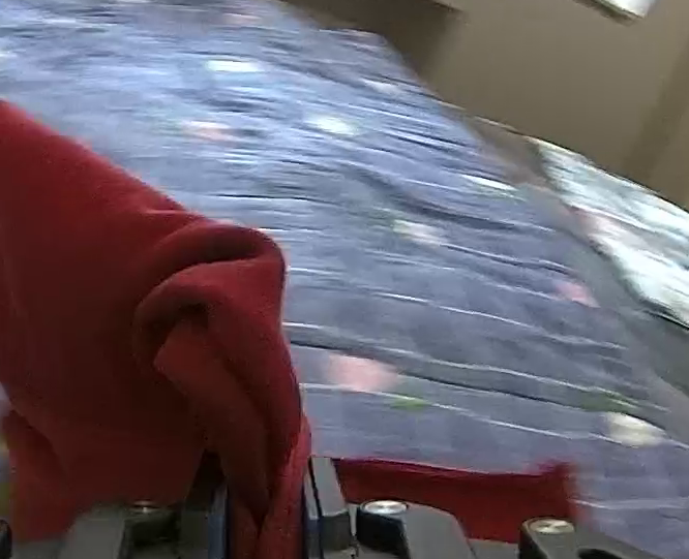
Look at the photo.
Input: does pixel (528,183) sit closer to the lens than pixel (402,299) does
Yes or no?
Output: No
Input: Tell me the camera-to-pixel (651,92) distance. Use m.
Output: 2.094m
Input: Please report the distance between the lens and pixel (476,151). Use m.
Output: 1.043m
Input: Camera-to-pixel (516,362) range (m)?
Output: 0.595m
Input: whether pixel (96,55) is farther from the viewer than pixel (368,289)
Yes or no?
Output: Yes
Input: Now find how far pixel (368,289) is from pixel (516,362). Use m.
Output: 0.130m
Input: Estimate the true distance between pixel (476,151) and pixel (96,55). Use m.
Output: 0.518m
